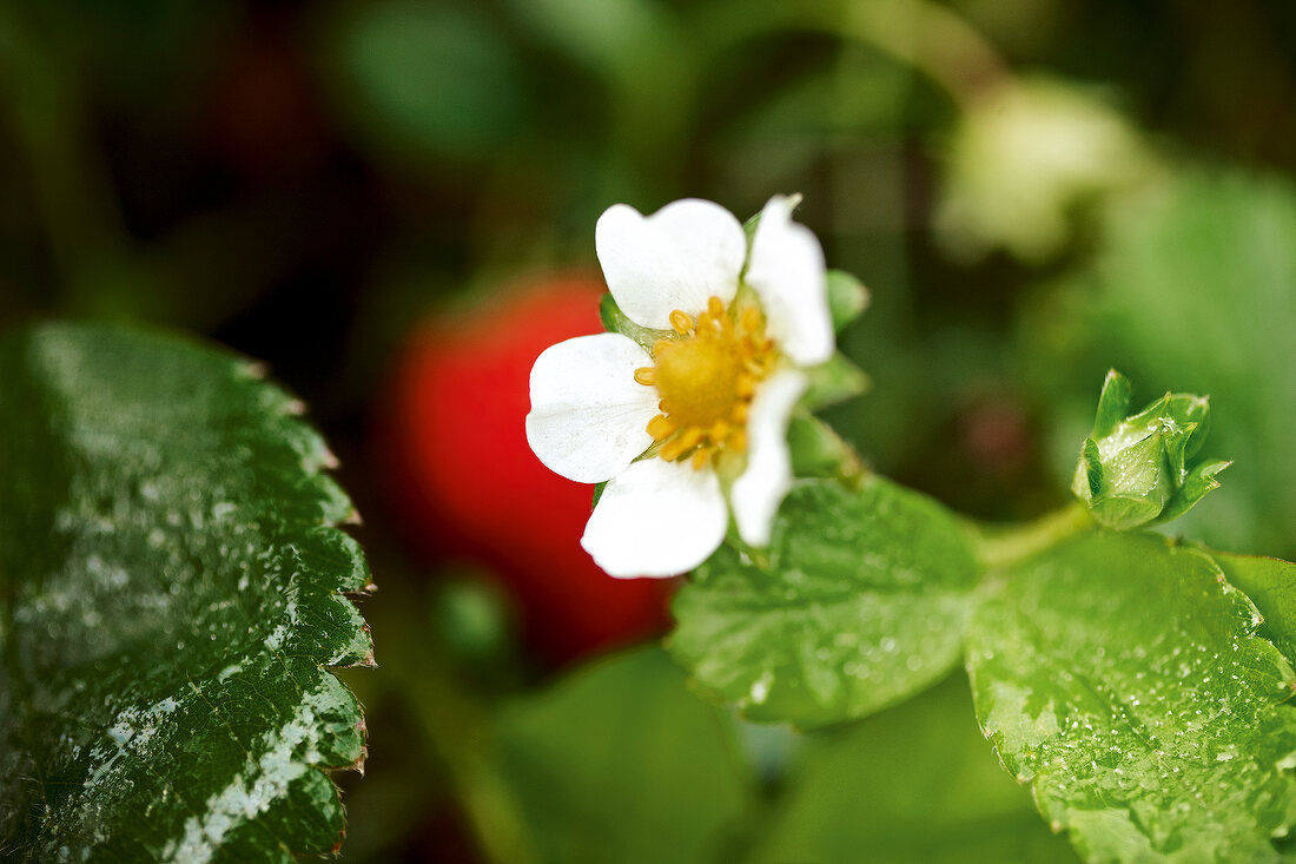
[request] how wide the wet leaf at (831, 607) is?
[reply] 1.5 cm
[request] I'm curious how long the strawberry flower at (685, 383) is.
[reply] 2.5 cm
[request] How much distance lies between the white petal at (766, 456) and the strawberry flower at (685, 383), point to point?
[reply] 1.2 cm
